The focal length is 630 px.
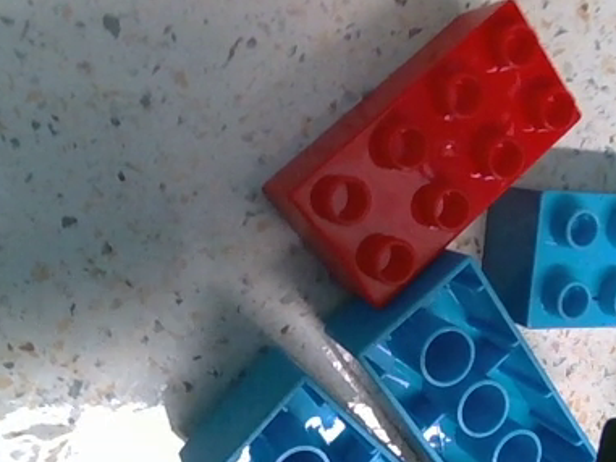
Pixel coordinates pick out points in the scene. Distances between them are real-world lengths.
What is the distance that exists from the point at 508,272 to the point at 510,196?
0.059 ft

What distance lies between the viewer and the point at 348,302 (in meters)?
0.143

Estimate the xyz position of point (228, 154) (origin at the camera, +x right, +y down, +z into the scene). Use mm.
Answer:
(-17, -16, 133)

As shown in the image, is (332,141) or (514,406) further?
(514,406)

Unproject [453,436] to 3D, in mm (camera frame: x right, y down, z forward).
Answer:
(33, 47, 143)

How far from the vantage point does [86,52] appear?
0.397ft

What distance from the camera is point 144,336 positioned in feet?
0.435

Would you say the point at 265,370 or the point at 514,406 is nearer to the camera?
the point at 265,370

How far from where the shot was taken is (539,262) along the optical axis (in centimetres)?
14.2

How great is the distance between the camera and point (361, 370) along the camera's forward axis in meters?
0.147

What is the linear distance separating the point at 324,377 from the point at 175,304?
0.040 m

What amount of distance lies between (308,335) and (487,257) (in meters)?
0.049

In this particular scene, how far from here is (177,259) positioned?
133 millimetres

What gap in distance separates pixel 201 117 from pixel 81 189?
1.12 inches

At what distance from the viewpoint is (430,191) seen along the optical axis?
12.8 cm

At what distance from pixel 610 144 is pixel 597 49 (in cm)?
2.5

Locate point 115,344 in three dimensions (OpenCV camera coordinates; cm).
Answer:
(-4.0, 2.4, 13.1)

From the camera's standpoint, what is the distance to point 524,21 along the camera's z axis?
0.434 ft

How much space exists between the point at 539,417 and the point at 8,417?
12.0 cm

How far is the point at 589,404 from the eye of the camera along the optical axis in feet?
0.582
